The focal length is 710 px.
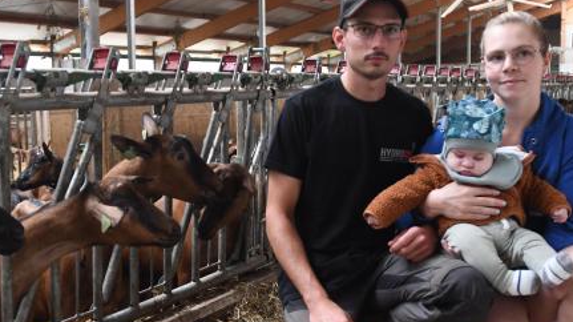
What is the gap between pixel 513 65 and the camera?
2.49 metres

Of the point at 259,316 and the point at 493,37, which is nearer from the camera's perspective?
the point at 493,37

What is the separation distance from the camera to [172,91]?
337 cm

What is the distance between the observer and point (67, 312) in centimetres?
320

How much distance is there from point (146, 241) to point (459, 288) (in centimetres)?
113

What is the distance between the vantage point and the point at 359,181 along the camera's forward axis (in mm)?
2451

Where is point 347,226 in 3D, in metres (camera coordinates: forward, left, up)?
(2.46, -0.21, -0.23)

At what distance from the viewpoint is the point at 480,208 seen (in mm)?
2214

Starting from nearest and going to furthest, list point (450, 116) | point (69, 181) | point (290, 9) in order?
point (450, 116) → point (69, 181) → point (290, 9)

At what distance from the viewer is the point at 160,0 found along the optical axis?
17.5 metres

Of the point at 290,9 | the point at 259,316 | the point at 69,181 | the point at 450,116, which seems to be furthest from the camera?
the point at 290,9

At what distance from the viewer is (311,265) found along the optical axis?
2.45 m

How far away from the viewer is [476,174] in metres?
2.25

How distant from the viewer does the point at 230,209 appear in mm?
3647

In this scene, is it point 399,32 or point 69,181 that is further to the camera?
point 69,181

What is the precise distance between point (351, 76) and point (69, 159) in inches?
47.2

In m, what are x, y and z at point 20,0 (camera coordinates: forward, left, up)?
(16.04, 6.05, 3.65)

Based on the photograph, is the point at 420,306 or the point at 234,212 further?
the point at 234,212

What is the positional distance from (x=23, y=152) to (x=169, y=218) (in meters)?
2.31

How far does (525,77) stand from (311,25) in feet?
77.3

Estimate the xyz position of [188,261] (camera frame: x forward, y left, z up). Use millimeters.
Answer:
(3852, 535, -546)

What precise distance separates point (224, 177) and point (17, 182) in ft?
4.78

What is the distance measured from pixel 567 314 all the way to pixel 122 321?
1810 millimetres
